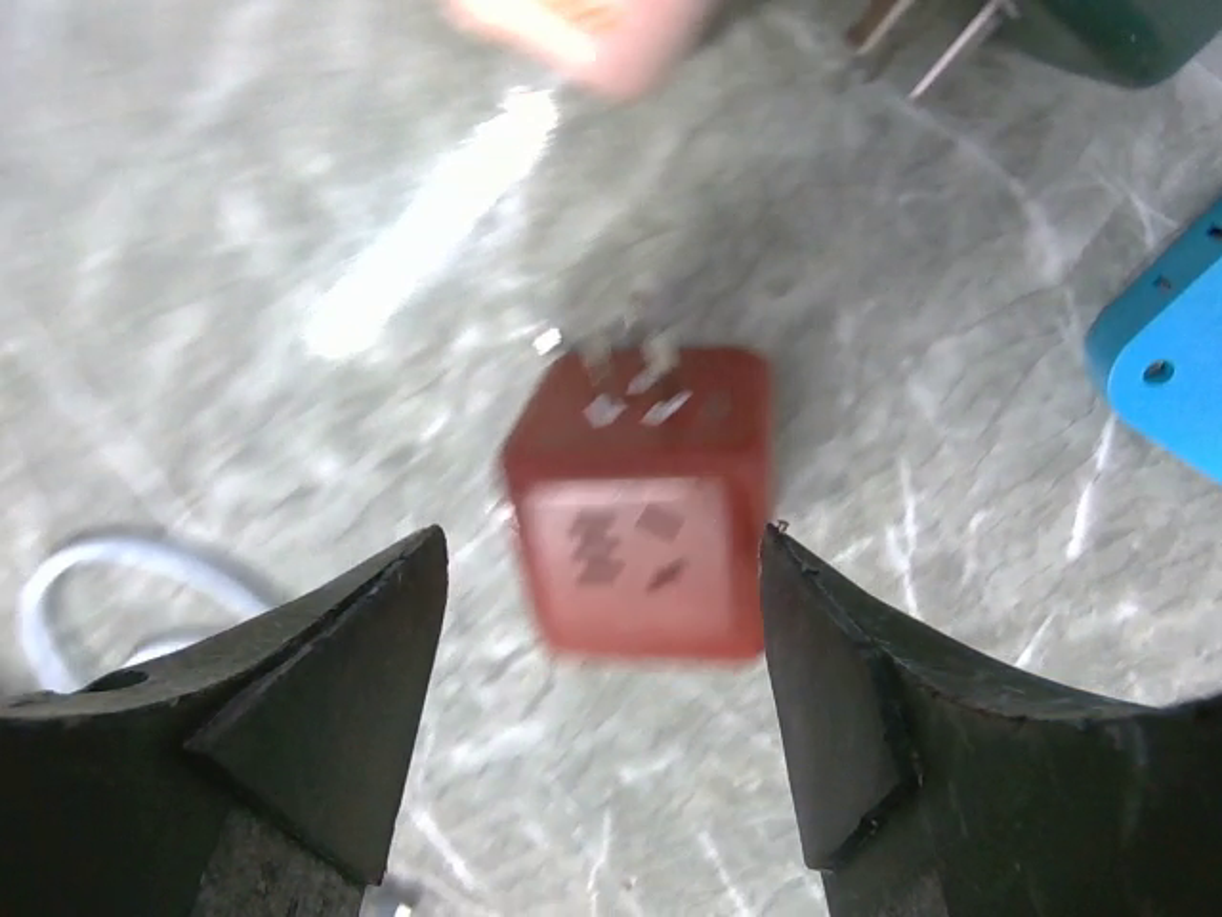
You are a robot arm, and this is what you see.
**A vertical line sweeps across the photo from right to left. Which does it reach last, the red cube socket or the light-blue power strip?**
the red cube socket

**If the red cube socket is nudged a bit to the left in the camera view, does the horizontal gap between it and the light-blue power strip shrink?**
no

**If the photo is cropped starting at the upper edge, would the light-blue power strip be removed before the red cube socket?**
yes

